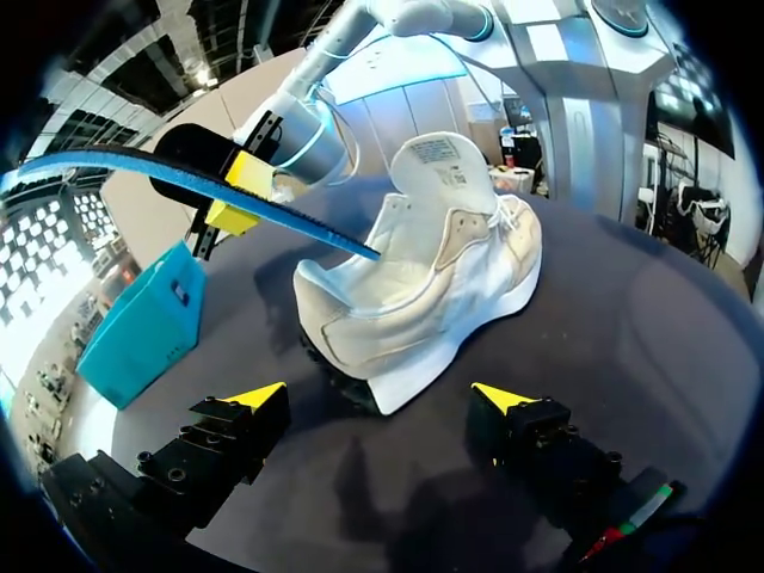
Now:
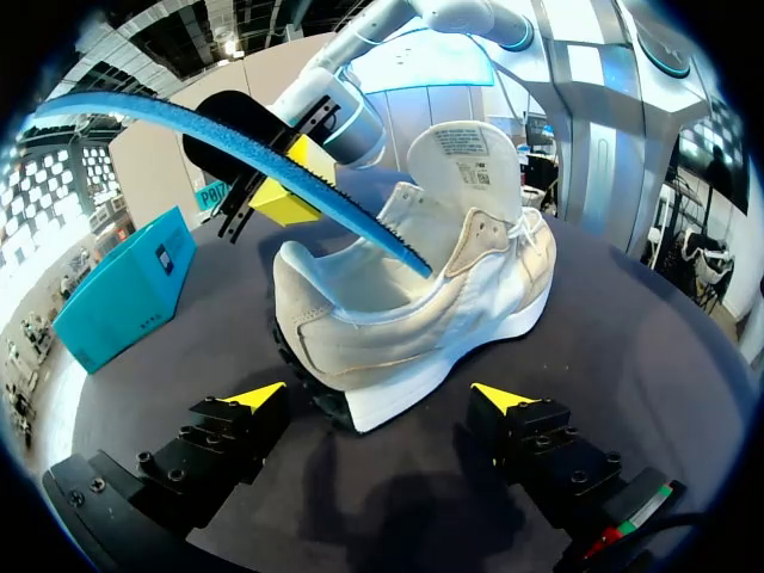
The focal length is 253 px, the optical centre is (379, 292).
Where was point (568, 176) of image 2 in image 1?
[551, 152]
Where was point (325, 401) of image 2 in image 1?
[351, 392]
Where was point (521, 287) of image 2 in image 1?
[509, 267]
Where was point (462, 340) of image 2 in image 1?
[463, 322]
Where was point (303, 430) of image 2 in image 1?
[336, 422]
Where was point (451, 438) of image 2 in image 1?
[466, 409]
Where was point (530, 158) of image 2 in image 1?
[515, 139]
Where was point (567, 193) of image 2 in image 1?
[553, 169]
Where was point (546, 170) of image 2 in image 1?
[531, 149]
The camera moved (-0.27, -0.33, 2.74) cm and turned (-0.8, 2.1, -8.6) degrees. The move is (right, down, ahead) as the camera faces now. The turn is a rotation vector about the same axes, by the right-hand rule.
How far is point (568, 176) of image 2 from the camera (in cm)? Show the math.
Same point in image 1: (551, 152)
Lens distortion: too large to triangulate
Estimated depth ≈ 52.9 cm
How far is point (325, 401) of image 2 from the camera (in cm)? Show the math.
Same point in image 1: (351, 392)
Lens distortion: too large to triangulate
Estimated depth ≈ 15.3 cm
